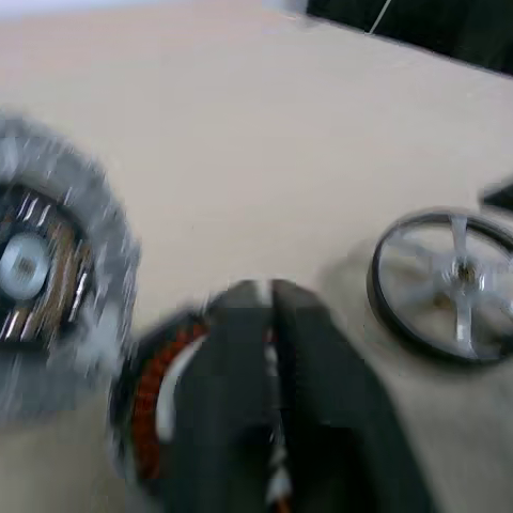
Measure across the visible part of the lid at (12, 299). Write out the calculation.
Physical span ≈ 9.5 cm
Opposite edges: (12, 115), (12, 421)
Span in the image = 421 - 115 = 306 px
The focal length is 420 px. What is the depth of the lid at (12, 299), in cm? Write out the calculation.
Depth = focal length · physical span / span in the image = 420 · 9.5 / 306 = 13.0 cm
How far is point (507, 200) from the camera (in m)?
0.177
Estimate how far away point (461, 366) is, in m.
0.189
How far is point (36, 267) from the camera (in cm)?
13.7
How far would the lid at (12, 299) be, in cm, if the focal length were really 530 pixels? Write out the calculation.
Depth = focal length · physical span / span in the image = 530 · 9.5 / 306 = 16.5 cm
